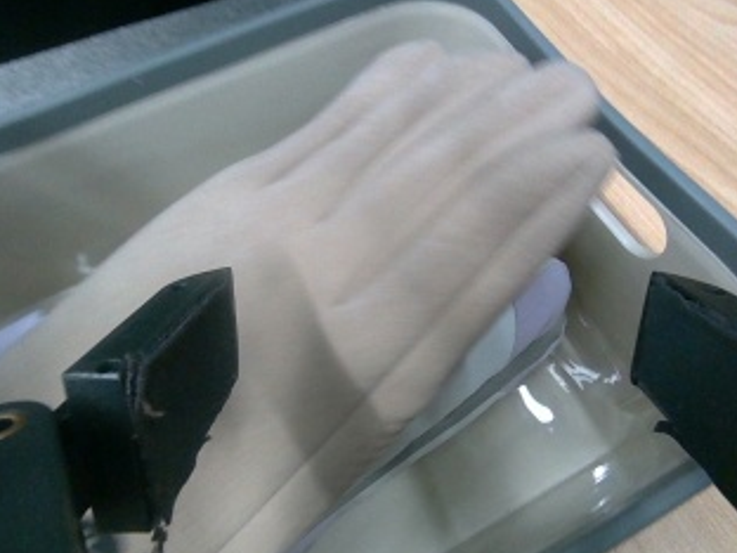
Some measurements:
[request] From this vantage point, how far off is the beige glove at column 416, row 230 in centimeters? Just the number.
[reply] 13.4
[request] Work out how far point column 520, row 289 is from the camera's viewpoint. Answer in centimeters. Just the number.
[reply] 13.5
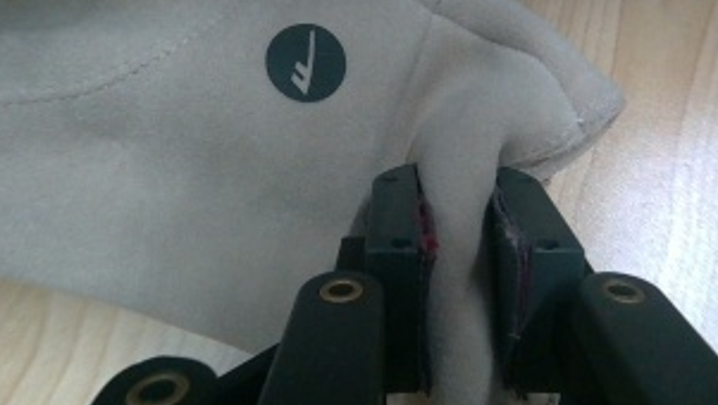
[request] From this vantage point, how far off is point column 63, row 382 in centimeters? Just the number.
[reply] 13.4
[request] Work out how far the dark round badge at column 304, row 63 is from the camera's viewpoint. Answer in centimeters. Just the number.
[reply] 13.3
